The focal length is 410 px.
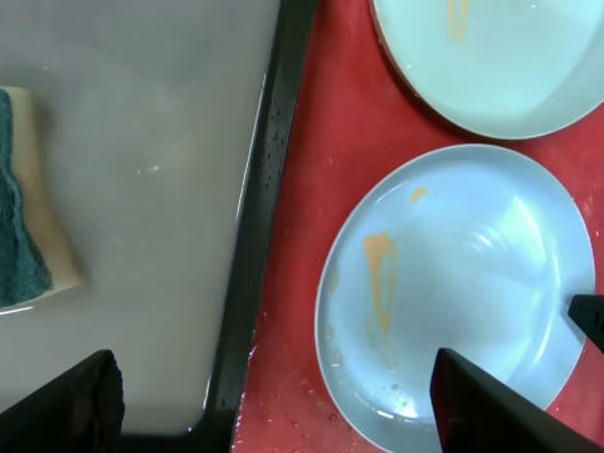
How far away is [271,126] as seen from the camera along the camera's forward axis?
0.662 ft

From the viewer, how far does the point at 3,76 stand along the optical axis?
173 millimetres

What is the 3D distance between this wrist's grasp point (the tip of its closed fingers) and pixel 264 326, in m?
0.13

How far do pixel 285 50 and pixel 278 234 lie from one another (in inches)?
3.62

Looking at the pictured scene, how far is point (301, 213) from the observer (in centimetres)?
22.2

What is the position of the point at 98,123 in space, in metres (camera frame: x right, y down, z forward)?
(-0.096, -0.049, 0.187)

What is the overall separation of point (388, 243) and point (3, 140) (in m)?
0.19

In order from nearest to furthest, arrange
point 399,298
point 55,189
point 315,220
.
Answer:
point 55,189
point 315,220
point 399,298

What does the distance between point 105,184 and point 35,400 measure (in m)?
0.14

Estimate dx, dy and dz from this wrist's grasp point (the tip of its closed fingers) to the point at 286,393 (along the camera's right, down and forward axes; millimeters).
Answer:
(-2, 60, 135)

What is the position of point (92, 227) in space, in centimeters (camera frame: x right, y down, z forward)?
(-10.1, 0.0, 19.1)

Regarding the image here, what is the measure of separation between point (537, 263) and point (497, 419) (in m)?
0.24

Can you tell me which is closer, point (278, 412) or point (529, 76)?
point (278, 412)

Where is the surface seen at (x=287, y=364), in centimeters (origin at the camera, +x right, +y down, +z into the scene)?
(-0.8, 7.7, 22.9)

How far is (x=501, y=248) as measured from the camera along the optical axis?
26.4 cm

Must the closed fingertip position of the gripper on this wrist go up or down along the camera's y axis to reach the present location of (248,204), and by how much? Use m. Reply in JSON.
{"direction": "up", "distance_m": 0.045}

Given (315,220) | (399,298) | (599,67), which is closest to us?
(315,220)

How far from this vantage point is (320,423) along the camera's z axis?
0.24m

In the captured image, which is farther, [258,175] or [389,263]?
[389,263]

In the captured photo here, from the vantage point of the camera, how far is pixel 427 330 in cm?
25.4

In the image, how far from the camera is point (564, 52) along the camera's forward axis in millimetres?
262

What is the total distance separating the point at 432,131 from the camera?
0.795ft

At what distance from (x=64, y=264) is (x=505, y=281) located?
10.09 inches

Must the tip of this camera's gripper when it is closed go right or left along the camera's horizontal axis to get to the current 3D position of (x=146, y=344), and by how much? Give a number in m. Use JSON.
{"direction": "left", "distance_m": 0.073}

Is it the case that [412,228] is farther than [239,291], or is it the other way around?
[412,228]

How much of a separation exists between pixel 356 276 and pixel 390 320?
0.118 ft

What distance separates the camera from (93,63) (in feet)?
0.60
